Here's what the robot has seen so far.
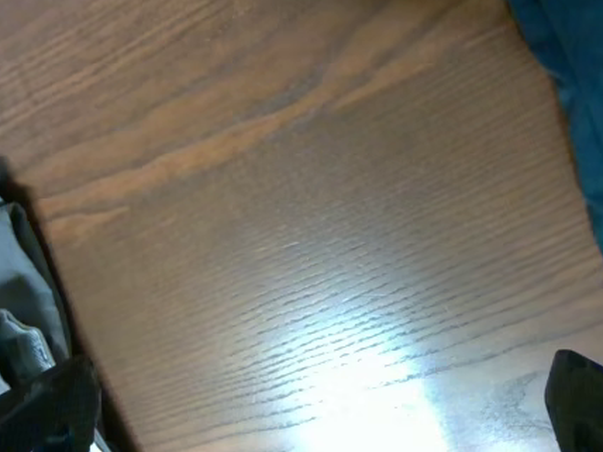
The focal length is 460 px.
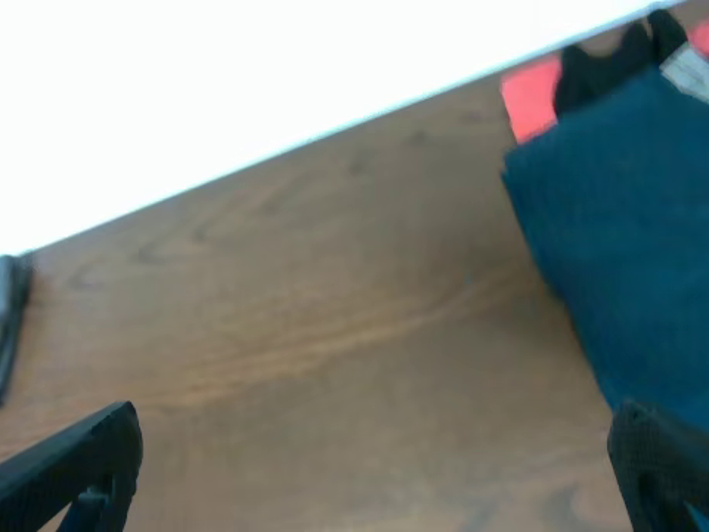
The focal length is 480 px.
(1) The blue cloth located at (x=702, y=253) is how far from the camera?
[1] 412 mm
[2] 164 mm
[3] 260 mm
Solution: 1
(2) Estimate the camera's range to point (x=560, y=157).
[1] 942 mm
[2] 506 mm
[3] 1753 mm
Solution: 2
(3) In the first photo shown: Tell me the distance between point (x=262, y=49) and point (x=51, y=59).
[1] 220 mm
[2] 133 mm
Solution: 2
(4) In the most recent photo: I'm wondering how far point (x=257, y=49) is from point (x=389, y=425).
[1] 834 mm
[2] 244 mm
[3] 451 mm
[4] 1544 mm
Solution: 3
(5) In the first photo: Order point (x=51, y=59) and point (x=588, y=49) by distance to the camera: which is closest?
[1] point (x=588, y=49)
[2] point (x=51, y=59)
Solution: 1
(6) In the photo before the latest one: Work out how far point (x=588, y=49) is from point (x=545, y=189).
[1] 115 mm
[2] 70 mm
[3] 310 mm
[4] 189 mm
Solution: 2
